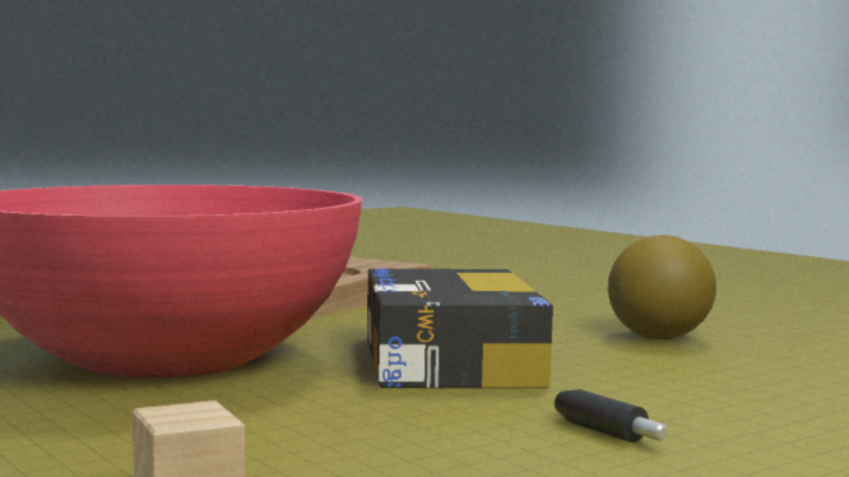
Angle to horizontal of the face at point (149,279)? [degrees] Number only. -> 72
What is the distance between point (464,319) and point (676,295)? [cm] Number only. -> 13
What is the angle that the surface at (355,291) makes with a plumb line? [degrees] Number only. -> 0
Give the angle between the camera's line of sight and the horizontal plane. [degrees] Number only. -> 6
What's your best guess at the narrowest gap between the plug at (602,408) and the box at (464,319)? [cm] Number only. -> 4
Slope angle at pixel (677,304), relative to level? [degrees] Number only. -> 80
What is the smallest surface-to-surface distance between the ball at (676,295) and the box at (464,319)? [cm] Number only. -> 5
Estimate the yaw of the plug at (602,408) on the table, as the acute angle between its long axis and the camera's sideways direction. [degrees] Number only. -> 53
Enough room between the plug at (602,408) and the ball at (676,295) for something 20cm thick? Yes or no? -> no
